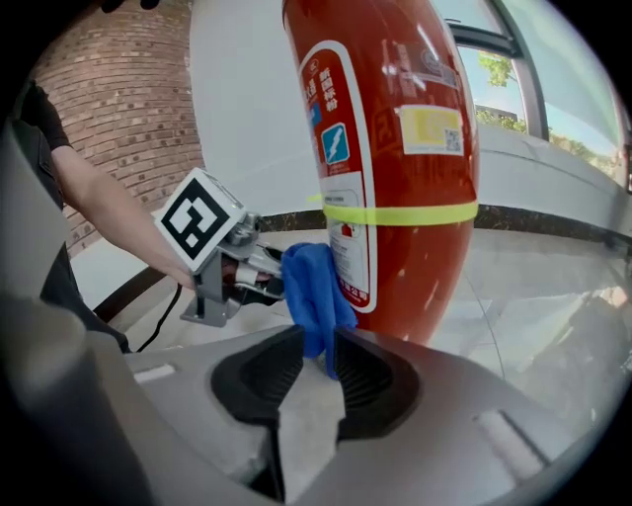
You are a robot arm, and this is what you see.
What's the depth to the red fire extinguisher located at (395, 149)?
It's 0.057 meters away.
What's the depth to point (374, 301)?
It's 0.102 meters away.
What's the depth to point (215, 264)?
It's 0.111 meters away.
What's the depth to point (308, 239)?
It's 0.617 meters away.
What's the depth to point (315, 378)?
It's 0.167 meters away.
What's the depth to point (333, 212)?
It's 0.097 meters away.
